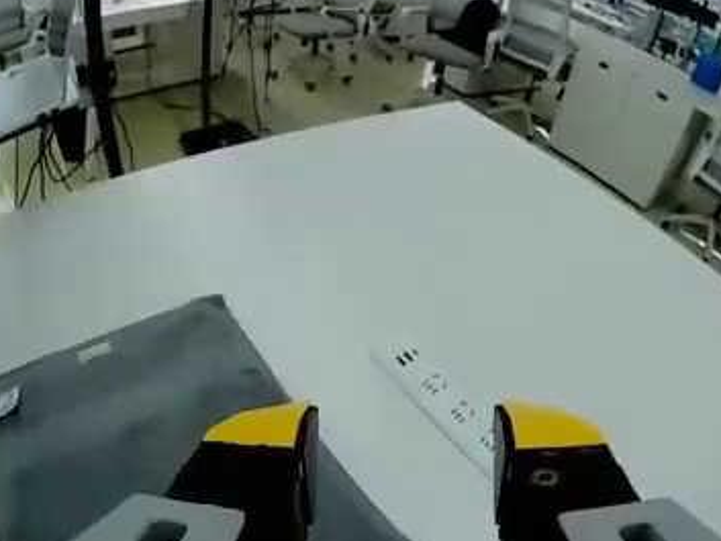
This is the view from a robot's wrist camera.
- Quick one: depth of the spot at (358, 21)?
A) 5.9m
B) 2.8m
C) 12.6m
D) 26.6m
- B
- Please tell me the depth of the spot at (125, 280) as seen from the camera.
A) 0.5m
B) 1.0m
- A
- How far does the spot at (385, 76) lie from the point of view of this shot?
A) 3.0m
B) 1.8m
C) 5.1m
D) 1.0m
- A
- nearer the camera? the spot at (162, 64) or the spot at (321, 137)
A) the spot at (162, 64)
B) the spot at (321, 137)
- B
